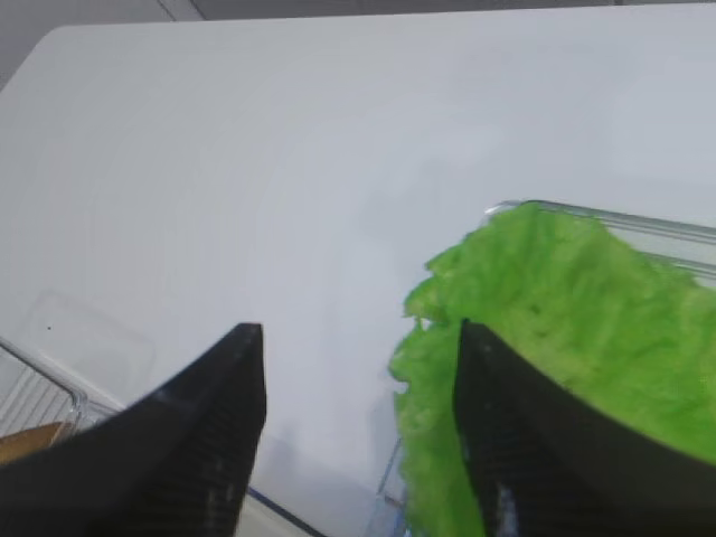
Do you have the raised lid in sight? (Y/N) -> N
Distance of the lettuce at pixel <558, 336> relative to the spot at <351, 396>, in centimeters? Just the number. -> 12.1
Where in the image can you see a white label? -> white label not found
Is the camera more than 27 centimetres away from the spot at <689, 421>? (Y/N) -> N
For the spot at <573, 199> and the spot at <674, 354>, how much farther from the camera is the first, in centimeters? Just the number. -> 8.5
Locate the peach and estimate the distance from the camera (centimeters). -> not in view
